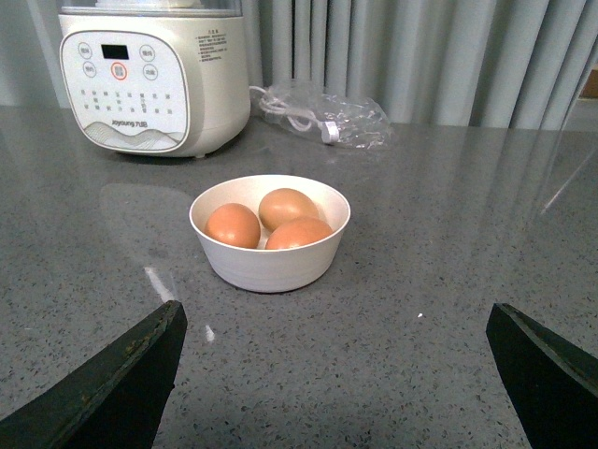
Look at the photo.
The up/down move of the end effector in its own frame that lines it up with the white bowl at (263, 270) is 7.7 cm down.
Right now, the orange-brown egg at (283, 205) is 20.5 cm from the gripper tips.
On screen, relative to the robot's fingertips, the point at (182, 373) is lower.
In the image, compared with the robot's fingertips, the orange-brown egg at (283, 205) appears higher.
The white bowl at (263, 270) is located 14.9 cm from the end effector's fingertips.
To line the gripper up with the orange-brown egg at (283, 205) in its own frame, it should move 2.2 cm left and 6.4 cm down.
